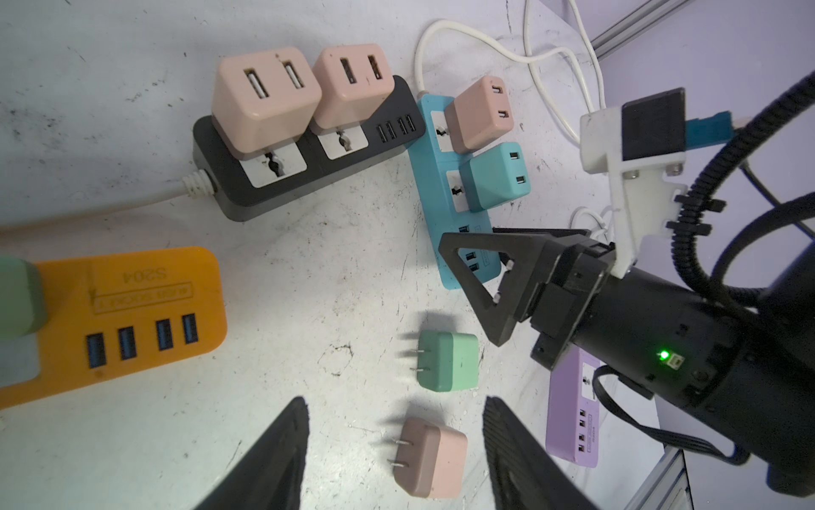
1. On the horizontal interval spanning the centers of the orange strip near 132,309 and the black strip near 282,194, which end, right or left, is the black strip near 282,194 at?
right
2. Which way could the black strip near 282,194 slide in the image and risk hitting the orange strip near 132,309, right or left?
left
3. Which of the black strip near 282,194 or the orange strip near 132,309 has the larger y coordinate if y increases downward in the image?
the orange strip
